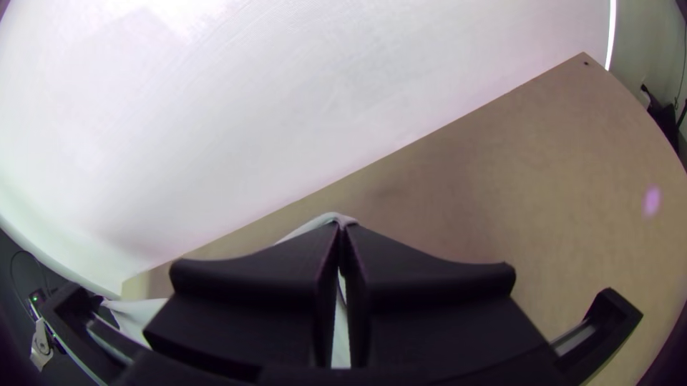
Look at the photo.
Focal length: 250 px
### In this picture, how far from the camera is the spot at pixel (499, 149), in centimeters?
approximately 18.8 centimeters

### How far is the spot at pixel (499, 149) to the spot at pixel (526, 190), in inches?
approximately 1.9 inches

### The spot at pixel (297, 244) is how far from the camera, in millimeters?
approximately 70 millimeters

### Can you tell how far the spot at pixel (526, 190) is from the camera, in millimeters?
approximately 157 millimeters

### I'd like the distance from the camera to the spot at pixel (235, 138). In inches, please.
approximately 9.1 inches

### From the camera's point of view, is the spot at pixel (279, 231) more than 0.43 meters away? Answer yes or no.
no

